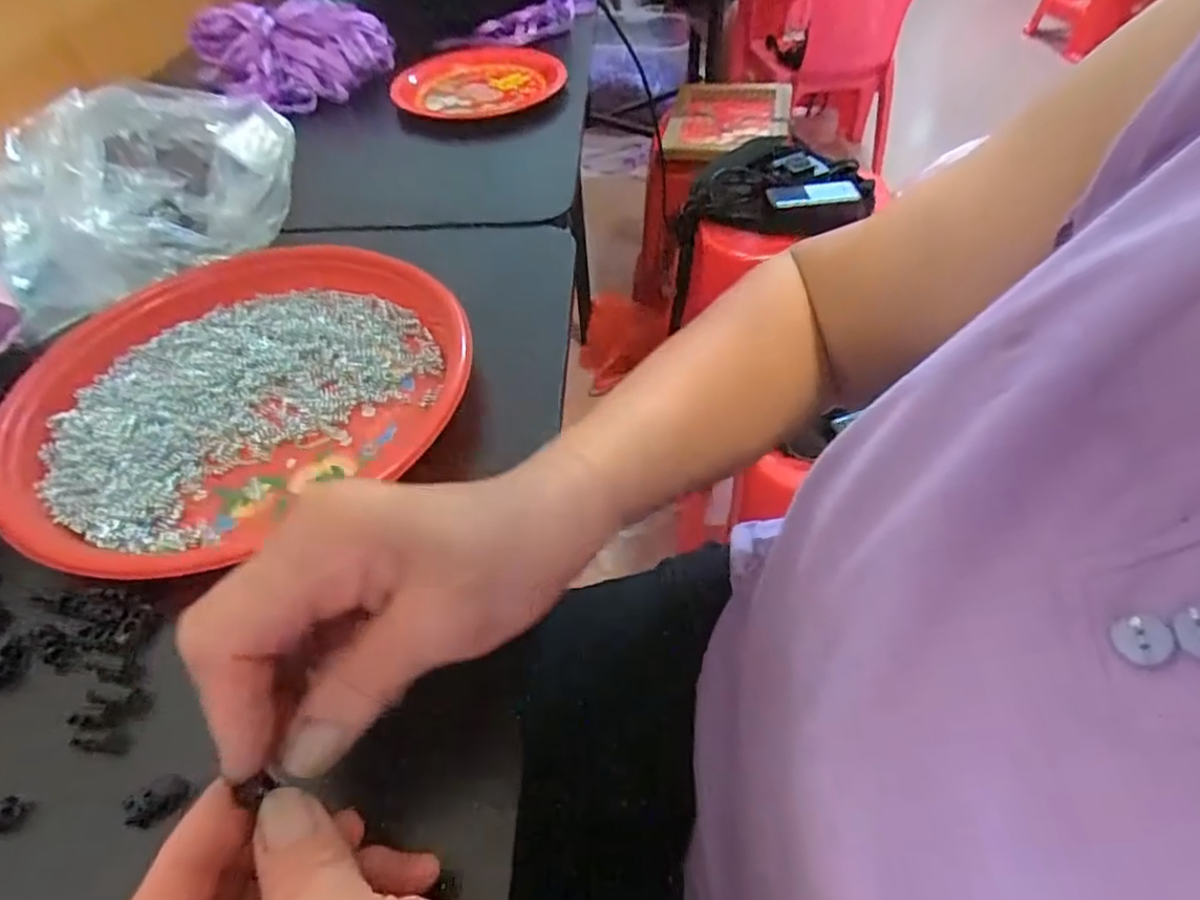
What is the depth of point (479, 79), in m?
0.635
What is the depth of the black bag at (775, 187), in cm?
103.4
